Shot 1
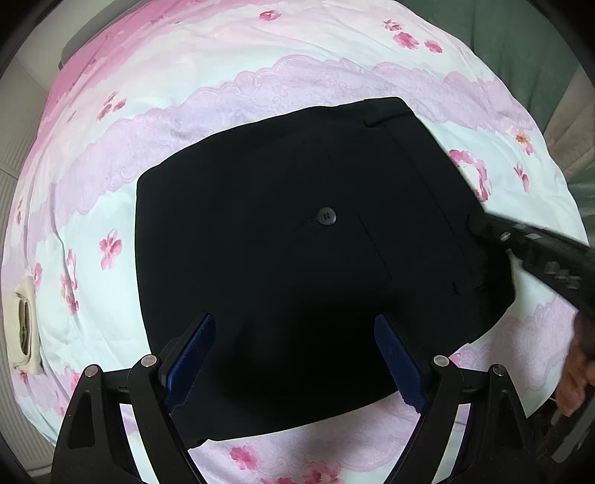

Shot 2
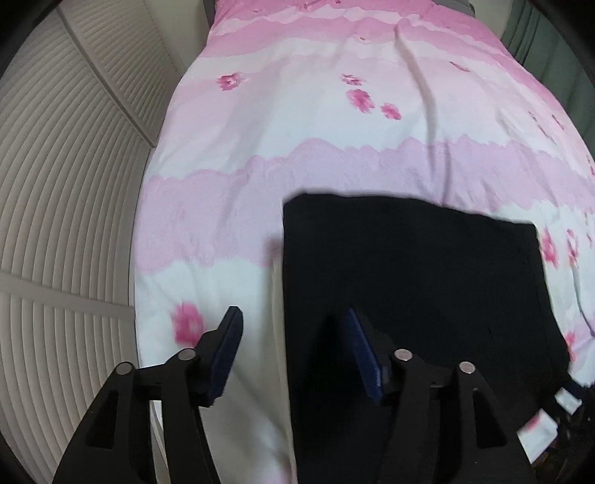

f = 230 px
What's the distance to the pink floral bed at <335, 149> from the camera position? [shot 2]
281 millimeters.

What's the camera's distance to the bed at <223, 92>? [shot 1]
268 millimeters.

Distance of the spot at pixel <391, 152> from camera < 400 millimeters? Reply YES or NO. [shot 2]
YES.

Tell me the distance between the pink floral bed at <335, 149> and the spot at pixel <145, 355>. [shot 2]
358 millimeters.

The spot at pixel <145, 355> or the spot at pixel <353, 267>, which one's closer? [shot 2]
The spot at pixel <353, 267>.

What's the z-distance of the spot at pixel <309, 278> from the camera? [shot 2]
160 millimeters.

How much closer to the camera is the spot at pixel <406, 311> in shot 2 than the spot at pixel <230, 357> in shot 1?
70 millimeters.

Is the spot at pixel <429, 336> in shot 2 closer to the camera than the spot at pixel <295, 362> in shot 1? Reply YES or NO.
YES.

